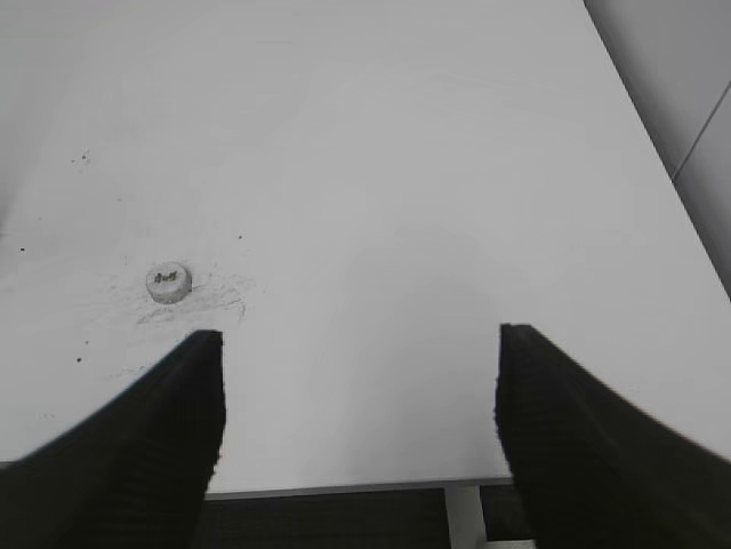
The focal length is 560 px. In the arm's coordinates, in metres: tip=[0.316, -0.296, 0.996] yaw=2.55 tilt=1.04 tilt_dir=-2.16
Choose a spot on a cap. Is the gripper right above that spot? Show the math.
Cap: pixel (167, 283)
Going straight down, the gripper lands at: (357, 542)
Offset right in the image ≈ -0.133 m
Offset up in the image ≈ 0.164 m
Image right, in the arm's axes = (cos(yaw), sin(yaw)) = (cos(2.55), sin(2.55)) = (-0.830, 0.558)
Image up, in the arm's axes = (-sin(yaw), cos(yaw)) = (-0.558, -0.830)
Move = offset right × image right + offset up × image up = -0.133 × (-0.830, 0.558) + 0.164 × (-0.558, -0.830) = (0.019, -0.210) m
Goal = tip + move = (0.316, -0.296) + (0.019, -0.210) = (0.335, -0.506) m
Length of the move = √(0.019² + (-0.210)²) = 0.211 m
Lined up (within 0.02 m)? 0.211 ≥ 0.02, so no
